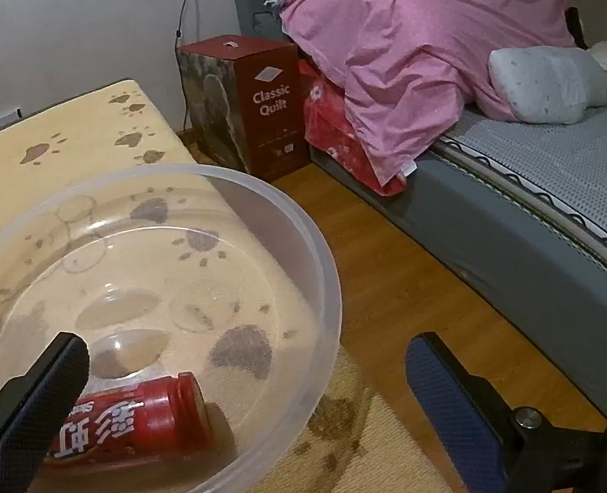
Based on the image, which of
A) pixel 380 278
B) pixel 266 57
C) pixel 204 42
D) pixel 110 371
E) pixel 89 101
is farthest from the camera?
pixel 204 42

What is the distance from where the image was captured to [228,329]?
19.5cm

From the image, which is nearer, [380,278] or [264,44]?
[380,278]

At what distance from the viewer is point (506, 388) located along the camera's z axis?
848mm

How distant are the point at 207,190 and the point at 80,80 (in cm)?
161.1

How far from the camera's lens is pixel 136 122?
0.39 metres

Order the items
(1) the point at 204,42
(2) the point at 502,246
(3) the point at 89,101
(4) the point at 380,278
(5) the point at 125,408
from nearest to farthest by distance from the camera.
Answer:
1. (5) the point at 125,408
2. (3) the point at 89,101
3. (2) the point at 502,246
4. (4) the point at 380,278
5. (1) the point at 204,42

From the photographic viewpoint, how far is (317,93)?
1386 millimetres

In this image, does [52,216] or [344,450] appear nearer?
[344,450]

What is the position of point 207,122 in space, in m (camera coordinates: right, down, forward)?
(-0.402, -0.525, 1.571)

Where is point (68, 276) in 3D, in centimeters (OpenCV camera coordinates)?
(-15.2, 2.1, 22.2)

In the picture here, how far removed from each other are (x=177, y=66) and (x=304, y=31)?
2.179 feet

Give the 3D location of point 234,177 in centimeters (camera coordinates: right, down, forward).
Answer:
(-4.2, -4.2, 23.5)

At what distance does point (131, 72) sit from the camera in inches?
59.42

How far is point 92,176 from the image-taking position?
0.31 meters

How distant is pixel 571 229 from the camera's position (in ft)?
2.44

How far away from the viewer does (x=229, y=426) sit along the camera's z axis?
15.6cm

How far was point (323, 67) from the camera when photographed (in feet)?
4.17

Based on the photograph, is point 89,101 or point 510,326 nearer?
point 89,101

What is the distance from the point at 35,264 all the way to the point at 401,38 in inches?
40.78

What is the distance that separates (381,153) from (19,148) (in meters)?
0.98

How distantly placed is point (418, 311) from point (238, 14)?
151.3cm

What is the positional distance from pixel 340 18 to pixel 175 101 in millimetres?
929
